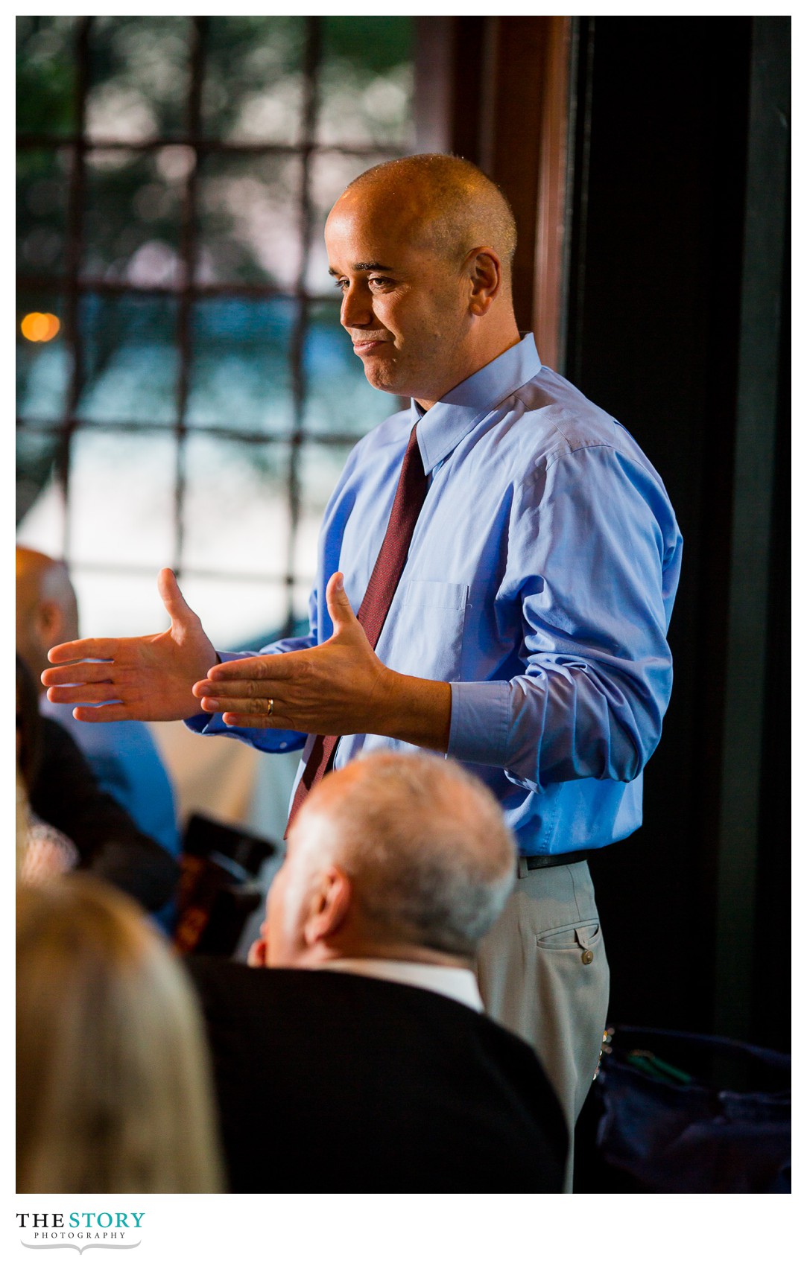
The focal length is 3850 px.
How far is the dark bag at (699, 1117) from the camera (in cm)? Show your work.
Endpoints: (599, 1109), (791, 1109)
Actual span ≈ 21.6 cm
Apparent span = 791 − 599 = 192 px
Depth = focal length × actual span ÷ apparent span = 3850 × 21.6 ÷ 192 = 433.1 cm
